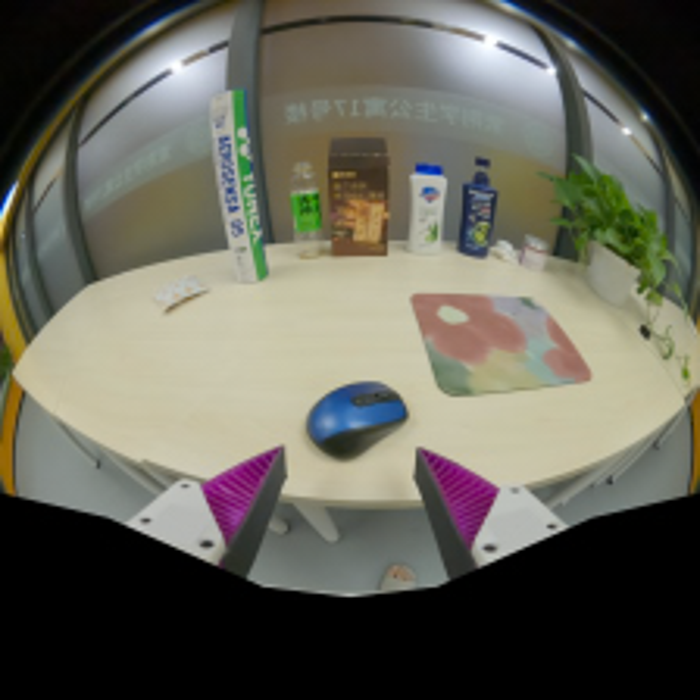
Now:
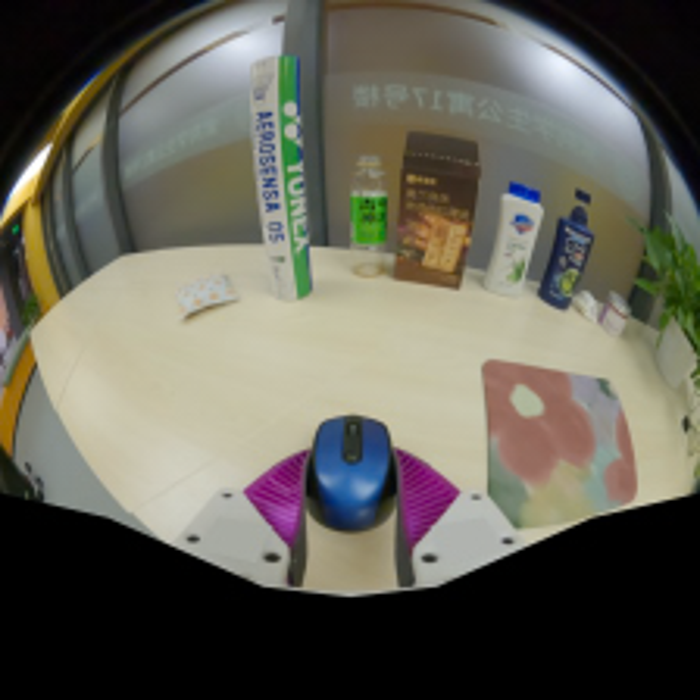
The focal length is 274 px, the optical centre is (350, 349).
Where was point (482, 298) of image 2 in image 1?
[408, 259]
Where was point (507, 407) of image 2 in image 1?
[436, 319]
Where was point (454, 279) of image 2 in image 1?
[381, 248]
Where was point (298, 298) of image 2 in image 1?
[258, 280]
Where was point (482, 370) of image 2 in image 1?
[410, 300]
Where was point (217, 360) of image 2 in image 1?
[202, 331]
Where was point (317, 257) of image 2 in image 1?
[268, 250]
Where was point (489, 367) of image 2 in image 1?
[415, 297]
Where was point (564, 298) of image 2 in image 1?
[480, 248]
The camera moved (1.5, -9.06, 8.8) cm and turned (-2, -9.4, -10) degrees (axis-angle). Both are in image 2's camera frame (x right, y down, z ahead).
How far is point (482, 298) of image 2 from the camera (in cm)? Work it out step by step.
Match in image 1: (408, 259)
Lens distortion: too large to triangulate
Depth by eye ~ 41.9 cm
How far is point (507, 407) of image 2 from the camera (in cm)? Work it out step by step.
Match in image 1: (436, 319)
Lens distortion: too large to triangulate
Depth by eye ~ 25.7 cm
